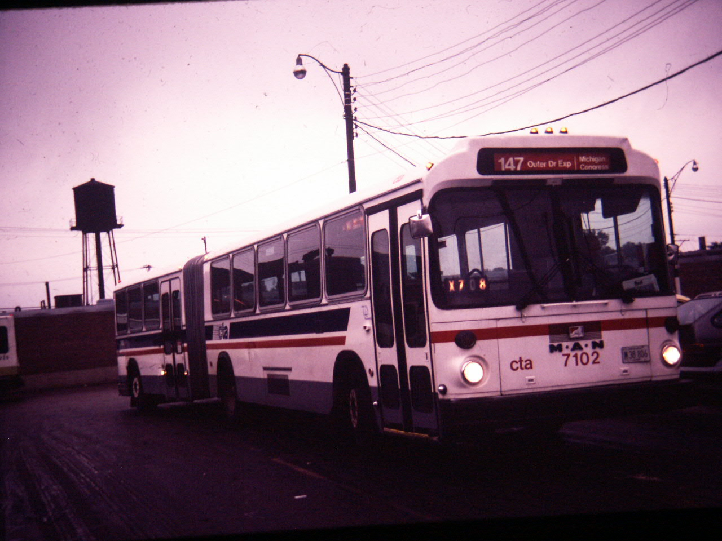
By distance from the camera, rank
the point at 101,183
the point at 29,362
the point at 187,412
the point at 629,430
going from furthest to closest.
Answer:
the point at 101,183
the point at 29,362
the point at 187,412
the point at 629,430

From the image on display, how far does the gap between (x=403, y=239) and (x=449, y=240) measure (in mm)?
870

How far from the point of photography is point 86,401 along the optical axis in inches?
976

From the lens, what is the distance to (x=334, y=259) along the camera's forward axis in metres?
9.99

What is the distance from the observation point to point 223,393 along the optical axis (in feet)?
47.3

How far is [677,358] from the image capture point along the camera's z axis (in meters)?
7.80

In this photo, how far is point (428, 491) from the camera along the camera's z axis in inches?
291

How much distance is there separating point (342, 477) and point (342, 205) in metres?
3.43

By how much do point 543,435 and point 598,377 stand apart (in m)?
2.26

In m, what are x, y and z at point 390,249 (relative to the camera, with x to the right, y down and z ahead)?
(0.33, -0.23, 8.45)

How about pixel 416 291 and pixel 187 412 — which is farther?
pixel 187 412

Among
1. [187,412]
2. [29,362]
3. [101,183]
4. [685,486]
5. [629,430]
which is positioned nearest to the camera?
[685,486]

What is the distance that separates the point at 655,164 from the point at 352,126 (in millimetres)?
12890

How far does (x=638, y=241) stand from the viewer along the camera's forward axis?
307 inches

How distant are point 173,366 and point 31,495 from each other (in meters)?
7.80

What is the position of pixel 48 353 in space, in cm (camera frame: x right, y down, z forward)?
(-1596, 425, 3928)

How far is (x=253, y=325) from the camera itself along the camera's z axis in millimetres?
12711

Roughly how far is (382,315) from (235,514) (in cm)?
276

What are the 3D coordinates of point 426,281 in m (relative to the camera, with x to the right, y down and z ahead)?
(0.64, 0.11, 7.54)

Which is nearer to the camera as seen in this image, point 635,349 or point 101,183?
point 635,349

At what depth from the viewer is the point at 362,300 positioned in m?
9.09

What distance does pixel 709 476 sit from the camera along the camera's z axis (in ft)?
23.4

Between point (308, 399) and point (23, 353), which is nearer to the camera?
point (308, 399)
